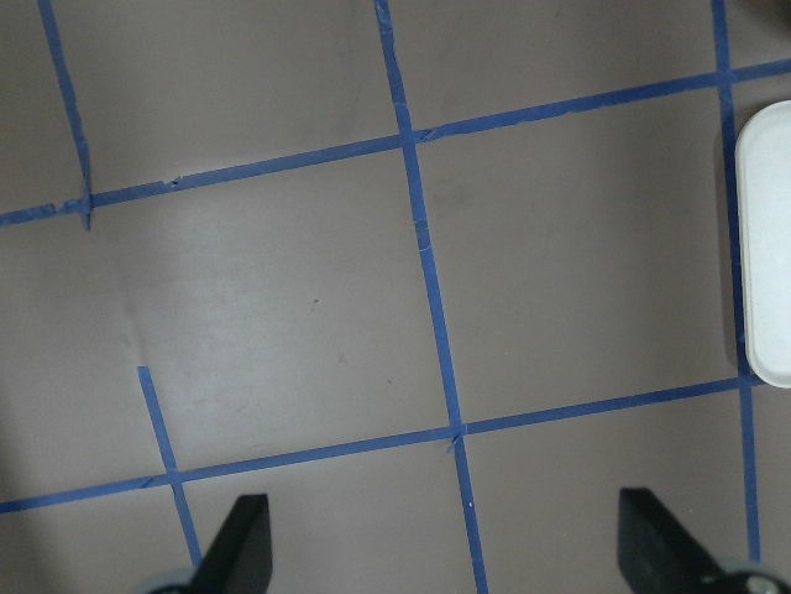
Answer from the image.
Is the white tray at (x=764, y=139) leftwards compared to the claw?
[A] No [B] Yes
A
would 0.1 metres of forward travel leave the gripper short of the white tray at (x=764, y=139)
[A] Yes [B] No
A
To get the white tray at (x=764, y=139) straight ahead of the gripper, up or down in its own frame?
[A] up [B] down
A
